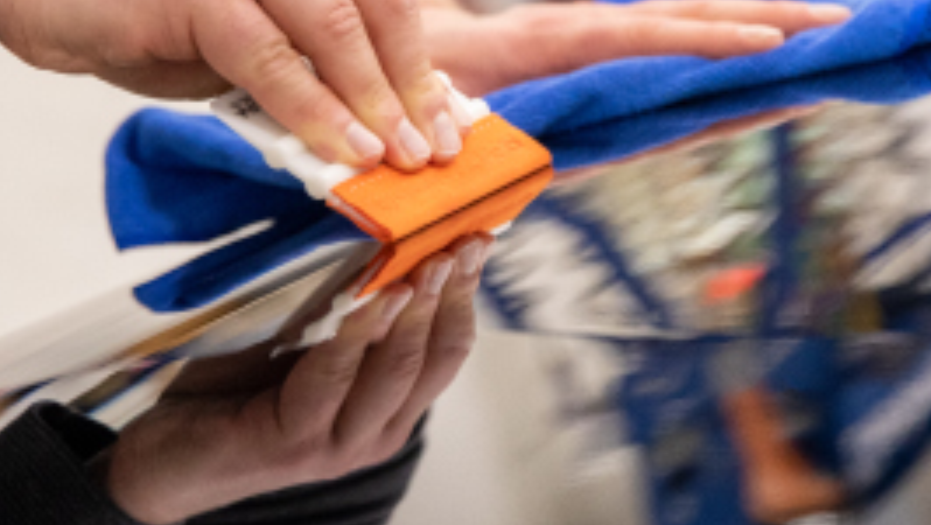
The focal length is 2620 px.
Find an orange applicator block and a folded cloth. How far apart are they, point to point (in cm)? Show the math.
Orange applicator block: pixel (411, 194), depth ≈ 86.0 cm
Folded cloth: pixel (607, 106), depth ≈ 95.6 cm
Offset across the image ≈ 7.0 cm
Depth offset = 95.6 - 86.0 = 9.6 cm
Total distance = sqrt(offset across the image^2 + depth offset^2) = sqrt(7.0^2 + 9.6^2) = 11.9 cm
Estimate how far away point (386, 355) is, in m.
0.779
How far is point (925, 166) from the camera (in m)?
0.881
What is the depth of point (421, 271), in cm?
83.0
